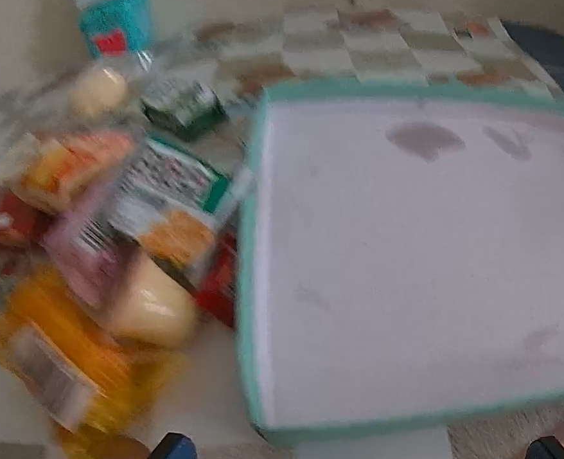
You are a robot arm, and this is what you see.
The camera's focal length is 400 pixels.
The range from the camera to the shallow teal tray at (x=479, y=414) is 4.9 in.
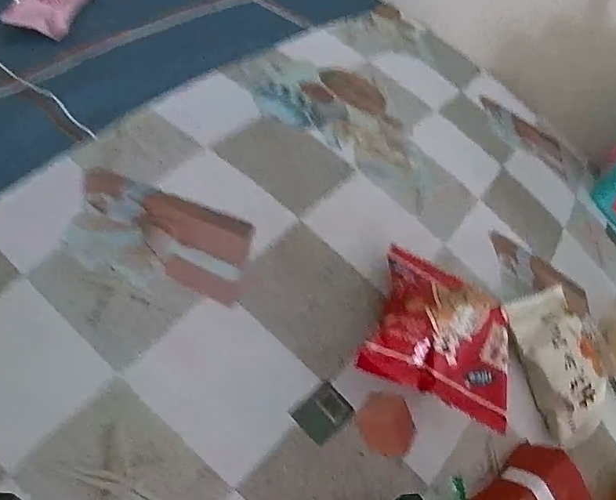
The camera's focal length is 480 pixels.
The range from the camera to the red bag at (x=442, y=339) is 7.6 in.
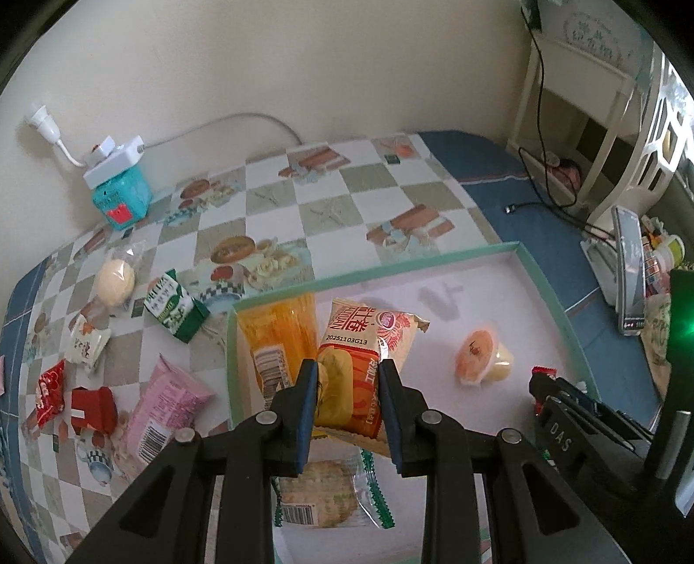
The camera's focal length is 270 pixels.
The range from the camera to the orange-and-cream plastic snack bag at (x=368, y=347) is 5.1 in.
